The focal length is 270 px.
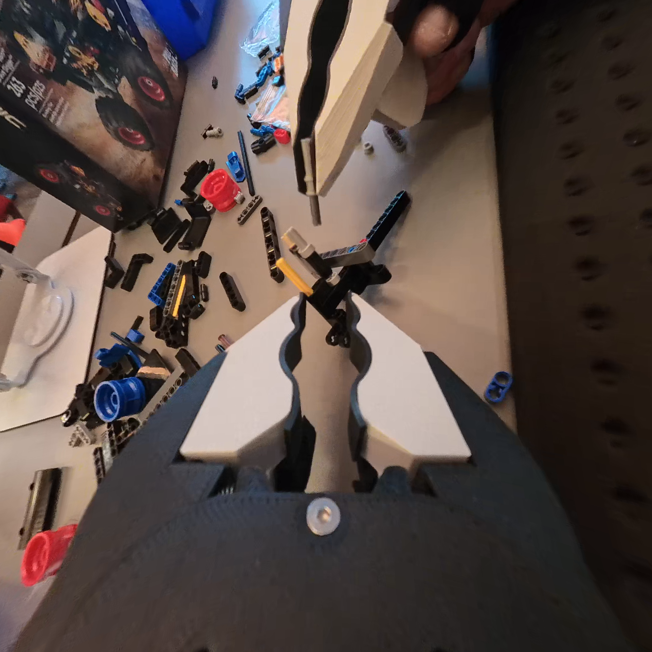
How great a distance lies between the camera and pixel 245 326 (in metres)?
0.207

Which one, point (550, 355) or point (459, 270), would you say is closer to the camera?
point (550, 355)

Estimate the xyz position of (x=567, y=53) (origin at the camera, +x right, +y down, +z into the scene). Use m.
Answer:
(0.132, -0.149, 0.149)

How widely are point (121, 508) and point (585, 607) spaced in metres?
0.082

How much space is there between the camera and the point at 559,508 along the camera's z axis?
0.177ft

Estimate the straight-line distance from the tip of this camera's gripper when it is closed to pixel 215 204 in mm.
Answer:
178

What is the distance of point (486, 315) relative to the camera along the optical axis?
14.4cm

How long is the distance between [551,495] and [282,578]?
55 millimetres

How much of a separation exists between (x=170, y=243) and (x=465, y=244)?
26.4 centimetres

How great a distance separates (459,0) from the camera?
0.350 feet

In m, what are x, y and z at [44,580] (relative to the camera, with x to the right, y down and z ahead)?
(-0.216, 0.195, 0.210)

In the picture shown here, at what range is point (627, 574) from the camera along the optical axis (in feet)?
0.286

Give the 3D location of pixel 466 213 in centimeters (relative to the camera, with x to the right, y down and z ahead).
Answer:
(8.5, -6.8, 16.6)

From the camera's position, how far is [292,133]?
0.132 meters

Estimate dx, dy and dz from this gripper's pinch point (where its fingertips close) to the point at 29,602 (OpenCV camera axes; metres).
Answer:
(-0.227, 0.227, 0.057)

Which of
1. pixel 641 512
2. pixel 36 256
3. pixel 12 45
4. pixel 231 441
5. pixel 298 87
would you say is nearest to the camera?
pixel 231 441

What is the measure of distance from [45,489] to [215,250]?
244mm

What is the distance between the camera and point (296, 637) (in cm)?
3.7

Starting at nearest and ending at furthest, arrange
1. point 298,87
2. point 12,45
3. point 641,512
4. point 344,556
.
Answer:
point 344,556
point 641,512
point 298,87
point 12,45

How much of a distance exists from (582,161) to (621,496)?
5.62 inches

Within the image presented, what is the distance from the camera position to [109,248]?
1.045 ft

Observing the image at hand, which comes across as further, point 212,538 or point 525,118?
point 525,118

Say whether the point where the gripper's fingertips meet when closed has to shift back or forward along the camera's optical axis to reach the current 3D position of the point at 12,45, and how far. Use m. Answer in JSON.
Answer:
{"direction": "forward", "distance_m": 0.051}

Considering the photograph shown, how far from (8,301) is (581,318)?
0.632 meters

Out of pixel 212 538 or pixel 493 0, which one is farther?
pixel 493 0

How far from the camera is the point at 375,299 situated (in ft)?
0.565

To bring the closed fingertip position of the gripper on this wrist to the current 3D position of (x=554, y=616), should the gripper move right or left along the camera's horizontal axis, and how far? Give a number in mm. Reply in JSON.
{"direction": "right", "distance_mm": 32}
